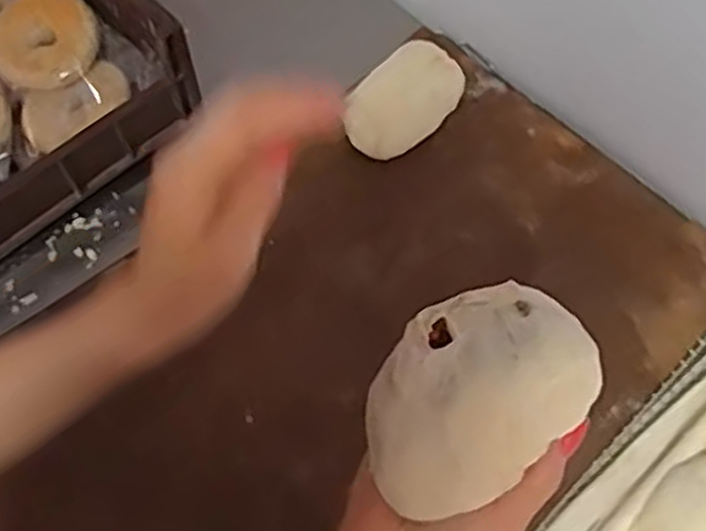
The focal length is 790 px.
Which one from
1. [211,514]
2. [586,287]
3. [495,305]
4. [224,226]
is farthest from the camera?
[586,287]

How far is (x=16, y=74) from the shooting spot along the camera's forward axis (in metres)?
0.737

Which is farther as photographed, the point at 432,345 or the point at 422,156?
the point at 422,156

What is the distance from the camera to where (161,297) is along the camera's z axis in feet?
1.098

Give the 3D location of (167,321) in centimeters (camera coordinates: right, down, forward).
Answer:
(-8.0, 2.4, 34.1)

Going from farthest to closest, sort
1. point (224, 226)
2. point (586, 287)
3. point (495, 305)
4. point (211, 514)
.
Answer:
point (586, 287) → point (211, 514) → point (495, 305) → point (224, 226)

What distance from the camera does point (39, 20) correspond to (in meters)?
0.740

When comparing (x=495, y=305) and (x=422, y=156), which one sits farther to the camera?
(x=422, y=156)

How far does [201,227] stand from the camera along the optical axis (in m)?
0.331

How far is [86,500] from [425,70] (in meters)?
0.484

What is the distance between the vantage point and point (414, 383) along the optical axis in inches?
14.24

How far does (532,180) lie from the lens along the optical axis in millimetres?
762

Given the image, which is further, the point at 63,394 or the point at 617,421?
the point at 617,421

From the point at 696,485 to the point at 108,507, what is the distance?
44.6 centimetres

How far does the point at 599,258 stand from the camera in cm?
73.0

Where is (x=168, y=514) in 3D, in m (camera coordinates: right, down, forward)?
(-0.143, 0.191, 0.625)

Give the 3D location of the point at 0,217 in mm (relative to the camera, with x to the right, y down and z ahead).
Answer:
(-319, -43, 701)

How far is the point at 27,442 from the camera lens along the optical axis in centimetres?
37.4

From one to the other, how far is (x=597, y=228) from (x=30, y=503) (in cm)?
53.0

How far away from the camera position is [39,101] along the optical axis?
0.745 meters

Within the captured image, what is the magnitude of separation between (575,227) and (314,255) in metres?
0.243

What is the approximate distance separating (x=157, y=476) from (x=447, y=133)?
412 millimetres

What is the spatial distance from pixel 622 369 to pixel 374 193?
0.268 meters
